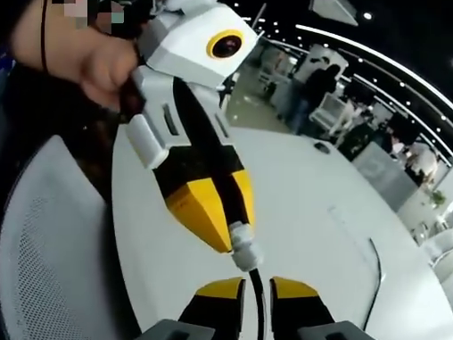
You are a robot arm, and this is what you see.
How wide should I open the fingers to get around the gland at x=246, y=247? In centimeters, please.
The gland at x=246, y=247: about 1.6 centimeters.
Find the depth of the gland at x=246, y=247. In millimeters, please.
About 110 millimeters from the camera.
